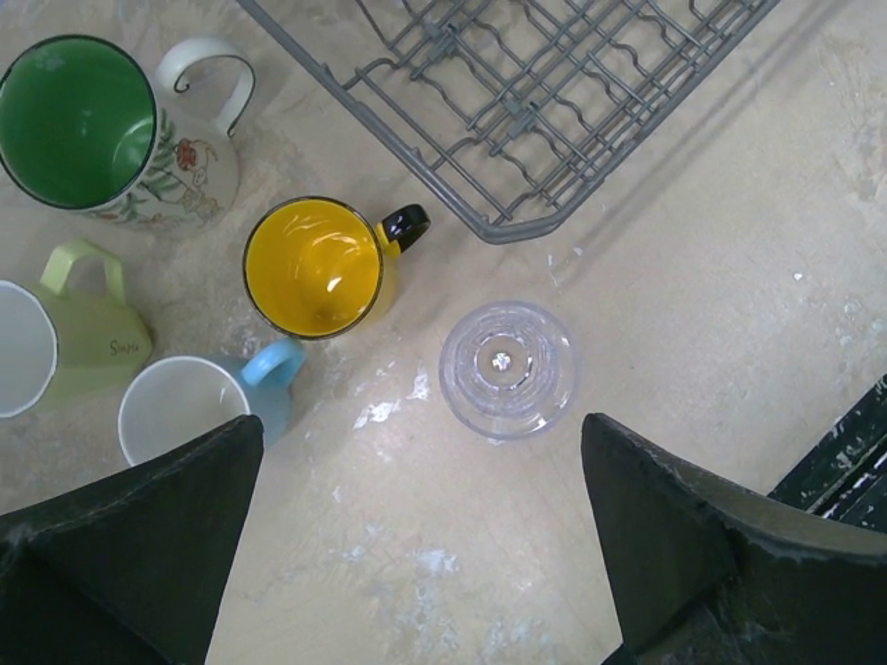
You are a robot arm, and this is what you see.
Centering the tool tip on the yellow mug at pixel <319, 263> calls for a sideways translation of 9.0 cm to the left.
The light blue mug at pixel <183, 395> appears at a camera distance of 37.3 cm.
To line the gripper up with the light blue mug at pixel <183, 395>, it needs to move 17.6 cm to the left.
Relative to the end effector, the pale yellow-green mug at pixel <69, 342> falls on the left.
